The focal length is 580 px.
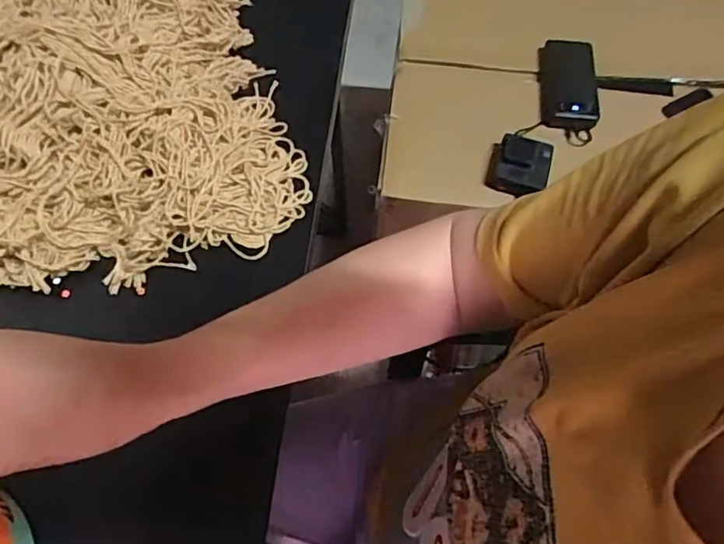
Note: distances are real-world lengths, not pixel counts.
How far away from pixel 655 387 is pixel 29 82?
0.442 metres

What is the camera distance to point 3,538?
312mm

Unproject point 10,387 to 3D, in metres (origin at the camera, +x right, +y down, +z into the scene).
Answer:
(-0.141, 0.046, 0.233)

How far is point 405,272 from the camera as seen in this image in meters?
0.356

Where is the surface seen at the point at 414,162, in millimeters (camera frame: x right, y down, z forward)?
(77, -160, 851)

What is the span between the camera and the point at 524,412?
268 millimetres

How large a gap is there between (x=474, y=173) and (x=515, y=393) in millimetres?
609

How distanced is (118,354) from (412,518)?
0.826ft

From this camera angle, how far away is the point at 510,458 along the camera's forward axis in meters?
0.275

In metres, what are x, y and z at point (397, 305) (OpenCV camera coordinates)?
(0.021, 0.020, 0.347)

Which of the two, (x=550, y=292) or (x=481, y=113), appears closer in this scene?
(x=550, y=292)

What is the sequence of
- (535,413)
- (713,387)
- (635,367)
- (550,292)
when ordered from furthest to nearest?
(550,292) > (535,413) > (635,367) > (713,387)

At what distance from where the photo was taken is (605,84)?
3.045 ft

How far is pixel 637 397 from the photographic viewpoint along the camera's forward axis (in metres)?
0.224

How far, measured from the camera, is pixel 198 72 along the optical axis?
1.560 ft

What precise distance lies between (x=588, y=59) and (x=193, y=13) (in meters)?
0.677

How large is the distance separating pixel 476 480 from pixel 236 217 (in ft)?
0.812

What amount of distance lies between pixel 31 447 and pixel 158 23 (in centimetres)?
37.0

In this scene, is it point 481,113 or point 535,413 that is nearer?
point 535,413

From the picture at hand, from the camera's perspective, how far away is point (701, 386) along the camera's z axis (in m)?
0.207

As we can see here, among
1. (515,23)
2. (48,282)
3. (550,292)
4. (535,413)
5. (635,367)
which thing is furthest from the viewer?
(515,23)

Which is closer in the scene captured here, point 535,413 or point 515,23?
point 535,413

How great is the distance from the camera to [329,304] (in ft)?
1.060
